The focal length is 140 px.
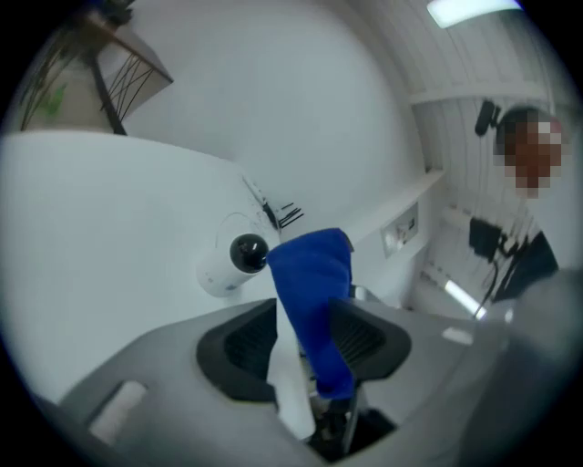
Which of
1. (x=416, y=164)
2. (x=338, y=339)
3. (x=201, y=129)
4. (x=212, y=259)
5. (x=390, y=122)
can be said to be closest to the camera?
(x=338, y=339)

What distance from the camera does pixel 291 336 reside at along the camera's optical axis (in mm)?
310

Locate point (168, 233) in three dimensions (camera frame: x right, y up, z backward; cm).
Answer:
(-18.9, -0.3, -16.1)

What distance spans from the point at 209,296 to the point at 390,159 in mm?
1673

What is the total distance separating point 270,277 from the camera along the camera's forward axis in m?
0.418

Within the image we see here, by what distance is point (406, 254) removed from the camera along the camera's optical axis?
1503 mm

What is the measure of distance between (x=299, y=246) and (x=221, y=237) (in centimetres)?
25.9

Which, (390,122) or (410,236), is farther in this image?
(410,236)

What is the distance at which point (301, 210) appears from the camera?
46.81 inches

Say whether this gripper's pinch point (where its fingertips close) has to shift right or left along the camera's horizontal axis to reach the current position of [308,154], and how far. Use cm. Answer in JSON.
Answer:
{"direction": "right", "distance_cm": 9.3}

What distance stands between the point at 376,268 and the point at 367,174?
1.043 meters

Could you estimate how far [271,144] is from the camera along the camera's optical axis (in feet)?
3.028

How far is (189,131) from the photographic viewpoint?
0.731 m

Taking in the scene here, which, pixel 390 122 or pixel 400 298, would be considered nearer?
pixel 390 122

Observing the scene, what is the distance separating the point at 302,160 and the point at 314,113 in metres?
0.392

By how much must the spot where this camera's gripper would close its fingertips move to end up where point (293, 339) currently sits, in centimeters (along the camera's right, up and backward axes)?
(-1.3, -23.0, -19.6)

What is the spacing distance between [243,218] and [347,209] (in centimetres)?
105.0

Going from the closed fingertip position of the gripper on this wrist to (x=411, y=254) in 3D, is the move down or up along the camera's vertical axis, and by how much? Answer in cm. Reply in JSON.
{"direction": "down", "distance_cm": 24.4}

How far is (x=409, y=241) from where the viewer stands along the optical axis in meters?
1.398

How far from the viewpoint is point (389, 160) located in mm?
1134

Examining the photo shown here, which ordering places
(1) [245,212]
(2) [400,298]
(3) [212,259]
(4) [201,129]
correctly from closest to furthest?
1. (3) [212,259]
2. (1) [245,212]
3. (4) [201,129]
4. (2) [400,298]

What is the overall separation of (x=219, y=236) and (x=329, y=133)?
113.7cm

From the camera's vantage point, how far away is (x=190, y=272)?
0.167 metres

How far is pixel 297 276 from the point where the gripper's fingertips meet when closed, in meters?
0.019

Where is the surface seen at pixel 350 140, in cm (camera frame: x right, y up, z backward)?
(46.8, 78.4, -100.4)

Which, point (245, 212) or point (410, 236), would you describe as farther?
point (410, 236)

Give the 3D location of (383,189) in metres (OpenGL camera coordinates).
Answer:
(0.923, 0.450, -1.257)
